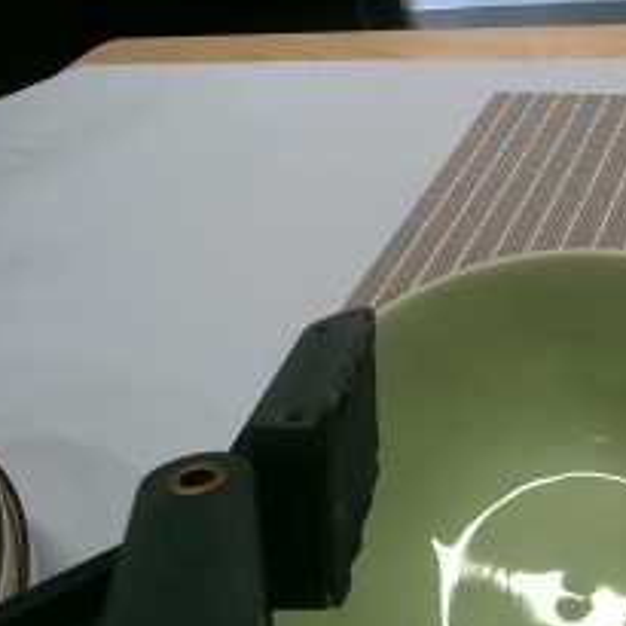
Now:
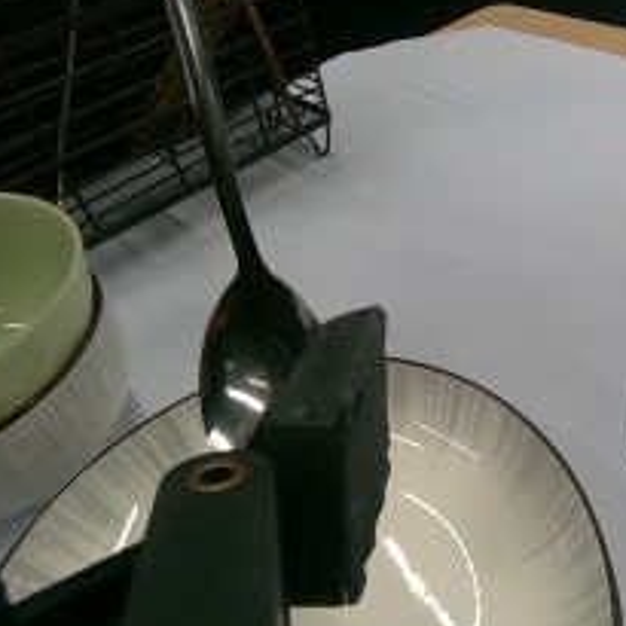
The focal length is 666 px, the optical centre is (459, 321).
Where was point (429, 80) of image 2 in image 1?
[13, 136]
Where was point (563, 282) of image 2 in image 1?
[108, 295]
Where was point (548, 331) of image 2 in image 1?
[86, 346]
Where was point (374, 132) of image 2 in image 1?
out of view
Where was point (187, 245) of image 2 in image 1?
out of view
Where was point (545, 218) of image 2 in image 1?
[102, 239]
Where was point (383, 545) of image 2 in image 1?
out of view
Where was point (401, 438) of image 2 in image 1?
out of view
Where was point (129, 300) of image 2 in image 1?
out of view
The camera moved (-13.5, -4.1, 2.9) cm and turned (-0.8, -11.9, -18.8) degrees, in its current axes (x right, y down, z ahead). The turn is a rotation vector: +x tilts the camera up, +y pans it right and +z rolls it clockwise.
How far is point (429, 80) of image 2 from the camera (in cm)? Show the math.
In image 1: (13, 136)
Lens distortion: small
Without the rotation = (13, 136) rotated by (0.8, 11.9, 18.8) degrees = (261, 44)
Shift in x = 261 - 429 = -168 px
Pixels from centre = 261 - 459 = -198 px
Depth = (focal length × move right - pixels from centre × move ahead) / shift = (666 × (-13.5) - (-198) × 2.9) / (-168) = (-8991 - (-574.2)) / (-168) = -8416.8 / (-168) = 50.1 cm
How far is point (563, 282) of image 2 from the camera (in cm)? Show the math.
In image 1: (108, 295)
Lens distortion: small
Without the rotation = (108, 295) rotated by (0.8, 11.9, 18.8) degrees = (292, 206)
Shift in x = 292 - 563 = -271 px
Pixels from centre = 292 - 459 = -167 px
Depth = (focal length × move right - pixels from centre × move ahead) / shift = (666 × (-13.5) - (-167) × 2.9) / (-271) = (-8991 - (-484.3)) / (-271) = -8506.7 / (-271) = 31.4 cm
